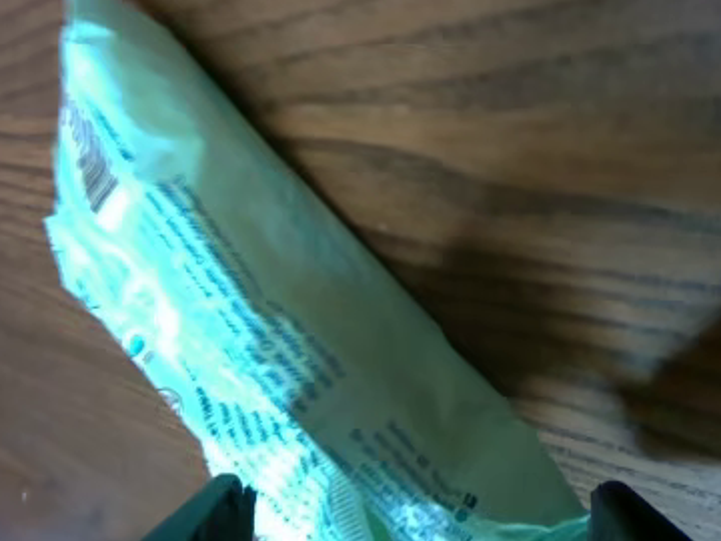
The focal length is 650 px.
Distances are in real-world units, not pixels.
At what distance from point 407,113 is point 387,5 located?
15mm

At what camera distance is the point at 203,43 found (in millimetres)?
120

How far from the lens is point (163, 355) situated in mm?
122

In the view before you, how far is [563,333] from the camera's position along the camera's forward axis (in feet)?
0.317

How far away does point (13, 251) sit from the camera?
0.708 feet

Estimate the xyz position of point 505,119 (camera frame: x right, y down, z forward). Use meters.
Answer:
(0.020, -0.021, 0.088)

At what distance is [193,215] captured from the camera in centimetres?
10.5

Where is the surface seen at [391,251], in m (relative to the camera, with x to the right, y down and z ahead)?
(0.006, -0.003, 0.112)

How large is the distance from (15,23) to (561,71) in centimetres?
13.2

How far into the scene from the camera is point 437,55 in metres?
0.090

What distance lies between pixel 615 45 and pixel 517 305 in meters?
0.042

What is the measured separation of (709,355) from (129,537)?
25.9 centimetres

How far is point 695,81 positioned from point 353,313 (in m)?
0.061

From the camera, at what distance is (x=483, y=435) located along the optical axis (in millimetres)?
103

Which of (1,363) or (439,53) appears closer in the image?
(439,53)

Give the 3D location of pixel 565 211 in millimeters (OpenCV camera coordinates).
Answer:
(29, -8, 88)

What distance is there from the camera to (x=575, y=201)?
86mm

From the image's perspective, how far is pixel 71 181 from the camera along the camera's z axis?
0.120m

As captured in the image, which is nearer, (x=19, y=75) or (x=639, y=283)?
(x=639, y=283)

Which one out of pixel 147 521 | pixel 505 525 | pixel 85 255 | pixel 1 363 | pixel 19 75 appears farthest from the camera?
pixel 1 363

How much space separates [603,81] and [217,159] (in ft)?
0.201

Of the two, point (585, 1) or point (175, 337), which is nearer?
point (585, 1)

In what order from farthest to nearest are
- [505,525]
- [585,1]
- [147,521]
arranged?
[147,521], [505,525], [585,1]
